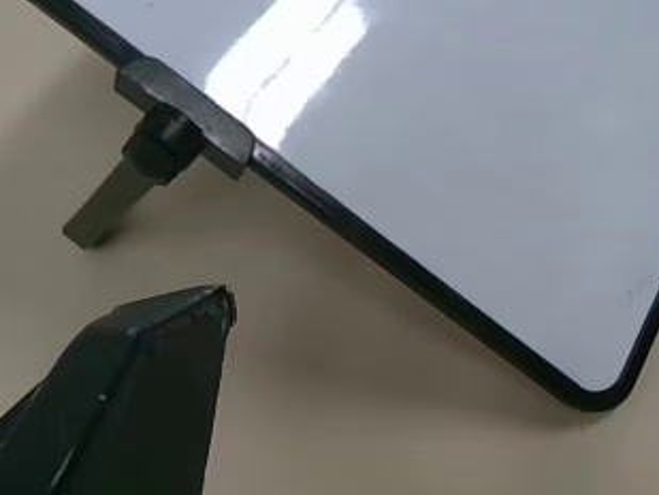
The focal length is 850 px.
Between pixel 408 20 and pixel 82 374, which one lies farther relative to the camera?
pixel 408 20

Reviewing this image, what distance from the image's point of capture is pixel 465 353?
0.220 m

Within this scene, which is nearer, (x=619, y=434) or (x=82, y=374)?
(x=82, y=374)

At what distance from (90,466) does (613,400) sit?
0.159 meters

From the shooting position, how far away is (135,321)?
84 millimetres

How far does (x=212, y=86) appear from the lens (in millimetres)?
188

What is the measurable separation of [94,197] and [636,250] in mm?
140

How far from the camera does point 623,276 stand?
8.21 inches

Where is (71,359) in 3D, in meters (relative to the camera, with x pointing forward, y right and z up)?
(0.076, -0.022, -0.010)

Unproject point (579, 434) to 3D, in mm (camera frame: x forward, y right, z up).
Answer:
(202, 62, -46)

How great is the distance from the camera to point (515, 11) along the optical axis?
220 millimetres

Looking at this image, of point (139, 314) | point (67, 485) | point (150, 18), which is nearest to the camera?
point (67, 485)

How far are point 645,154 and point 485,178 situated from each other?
52 mm

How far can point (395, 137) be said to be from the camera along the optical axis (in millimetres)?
199

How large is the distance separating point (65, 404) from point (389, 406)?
15.3 centimetres

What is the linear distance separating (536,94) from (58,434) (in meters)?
0.174

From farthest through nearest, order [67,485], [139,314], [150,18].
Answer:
[150,18]
[139,314]
[67,485]

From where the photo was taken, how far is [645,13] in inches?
9.25

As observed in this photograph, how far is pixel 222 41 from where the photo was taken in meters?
0.192

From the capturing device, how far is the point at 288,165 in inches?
7.47

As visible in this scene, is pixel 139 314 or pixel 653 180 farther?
pixel 653 180

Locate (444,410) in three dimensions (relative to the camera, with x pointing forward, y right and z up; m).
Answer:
(0.213, 0.029, -0.042)

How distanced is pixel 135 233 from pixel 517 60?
0.120 m
